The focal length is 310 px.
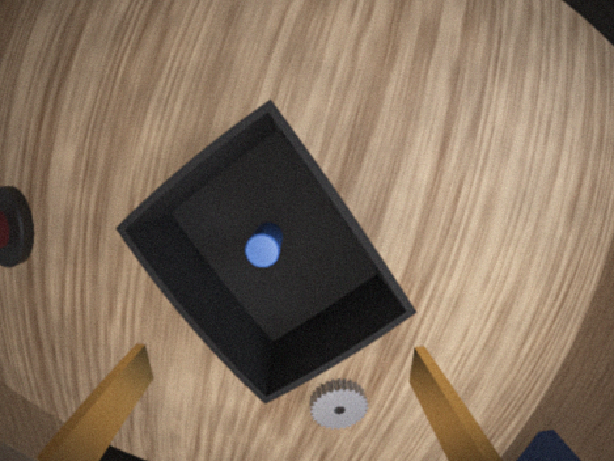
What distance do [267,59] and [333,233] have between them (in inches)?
5.99

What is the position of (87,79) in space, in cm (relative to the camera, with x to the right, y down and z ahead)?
(-20.8, -14.2, 22.0)

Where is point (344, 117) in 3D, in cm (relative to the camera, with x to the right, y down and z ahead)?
(3.0, -9.0, 23.7)

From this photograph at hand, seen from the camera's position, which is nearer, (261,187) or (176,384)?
(261,187)

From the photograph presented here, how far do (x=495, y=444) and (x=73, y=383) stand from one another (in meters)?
0.57

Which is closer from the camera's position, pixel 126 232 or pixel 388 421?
pixel 126 232

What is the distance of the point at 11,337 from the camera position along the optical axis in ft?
0.88

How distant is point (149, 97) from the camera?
0.747 ft

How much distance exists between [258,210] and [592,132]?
14.91 inches

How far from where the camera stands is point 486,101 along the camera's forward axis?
23.5cm

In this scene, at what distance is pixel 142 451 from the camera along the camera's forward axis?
30.0 cm

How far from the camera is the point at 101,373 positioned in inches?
10.86

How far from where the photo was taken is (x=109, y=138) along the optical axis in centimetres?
23.2

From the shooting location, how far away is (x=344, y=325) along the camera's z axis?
0.22 metres

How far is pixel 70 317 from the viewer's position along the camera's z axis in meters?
0.26

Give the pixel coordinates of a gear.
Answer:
(334, 397)

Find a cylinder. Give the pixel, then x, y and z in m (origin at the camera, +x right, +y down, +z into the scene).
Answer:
(265, 245), at (-0.027, 0.010, 0.200)

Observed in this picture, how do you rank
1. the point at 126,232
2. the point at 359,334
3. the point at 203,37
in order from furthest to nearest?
1. the point at 203,37
2. the point at 359,334
3. the point at 126,232

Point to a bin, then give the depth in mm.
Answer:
[284, 299], 260 mm

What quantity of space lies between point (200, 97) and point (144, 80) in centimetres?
5.8
